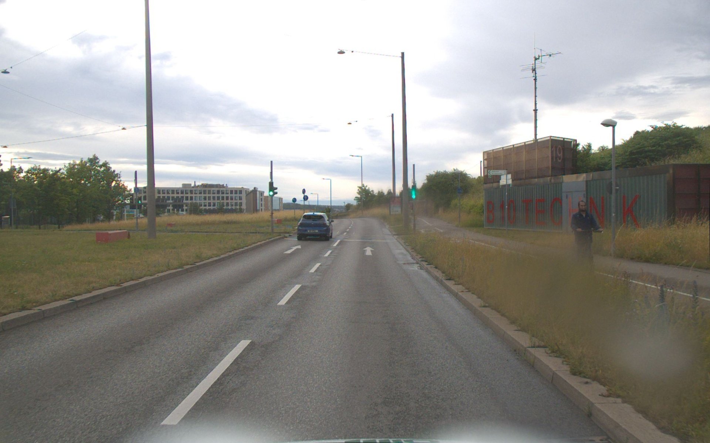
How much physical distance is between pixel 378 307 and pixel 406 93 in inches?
1301

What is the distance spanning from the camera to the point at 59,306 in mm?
9046

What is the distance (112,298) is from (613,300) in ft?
26.9

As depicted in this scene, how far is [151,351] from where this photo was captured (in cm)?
658

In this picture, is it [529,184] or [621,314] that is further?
[529,184]

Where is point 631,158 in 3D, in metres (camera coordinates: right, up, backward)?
(16.64, 3.46, -36.72)

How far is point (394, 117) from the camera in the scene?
68.6 meters

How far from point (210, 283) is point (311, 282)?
221cm

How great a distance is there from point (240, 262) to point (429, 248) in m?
6.57

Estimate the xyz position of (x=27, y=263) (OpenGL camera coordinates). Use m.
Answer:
(-7.99, -1.03, -14.30)

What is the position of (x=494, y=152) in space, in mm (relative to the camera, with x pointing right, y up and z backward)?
(9326, 4353, -41535)

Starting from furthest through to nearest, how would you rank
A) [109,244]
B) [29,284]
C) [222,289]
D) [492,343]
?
[109,244] > [222,289] > [29,284] > [492,343]

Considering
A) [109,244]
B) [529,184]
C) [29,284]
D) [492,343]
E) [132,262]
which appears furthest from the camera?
[529,184]

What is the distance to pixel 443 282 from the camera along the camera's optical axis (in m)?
13.8

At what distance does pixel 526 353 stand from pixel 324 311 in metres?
3.63

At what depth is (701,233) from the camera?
16421 millimetres

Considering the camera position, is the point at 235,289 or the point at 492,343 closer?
the point at 492,343

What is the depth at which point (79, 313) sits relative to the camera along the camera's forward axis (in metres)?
9.02

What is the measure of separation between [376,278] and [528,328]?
25.6ft

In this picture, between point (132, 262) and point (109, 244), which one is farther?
point (109, 244)

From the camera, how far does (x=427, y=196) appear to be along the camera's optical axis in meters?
71.1

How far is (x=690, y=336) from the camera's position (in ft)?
19.5

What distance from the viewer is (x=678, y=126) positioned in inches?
1407
